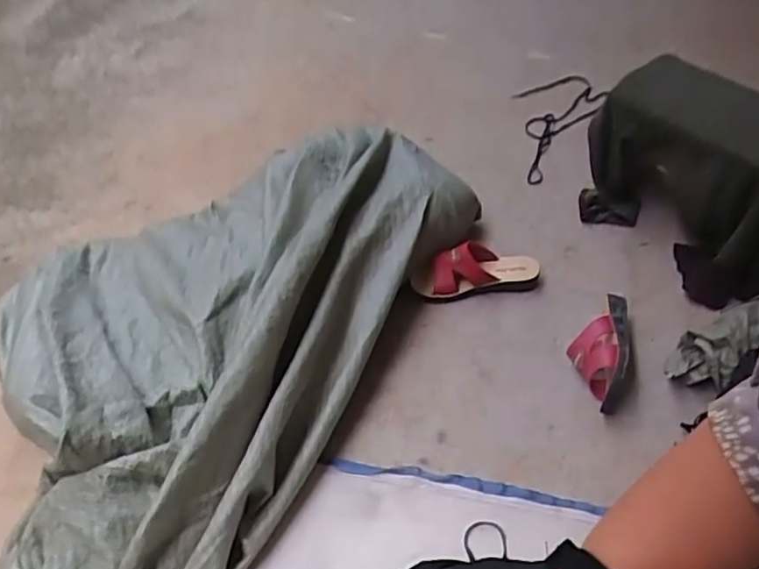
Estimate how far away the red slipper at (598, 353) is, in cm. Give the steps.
Edges: (609, 293), (609, 414)
Physical size across the line of sight ≈ 19.9 cm
Size in the image = 414 - 293 = 121 px
Focal length ≈ 640 px
Depth = focal length * physical size / size in the image = 640 * 19.9 / 121 = 105.3 cm
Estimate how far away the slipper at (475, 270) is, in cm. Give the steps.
Edges: (410, 280), (539, 263)
Physical size across the line of sight ≈ 24.2 cm
Size in the image = sqrt((539 - 410)^2 + (280 - 263)^2) = 130 px
Depth = focal length * physical size / size in the image = 640 * 24.2 / 130 = 119.1 cm
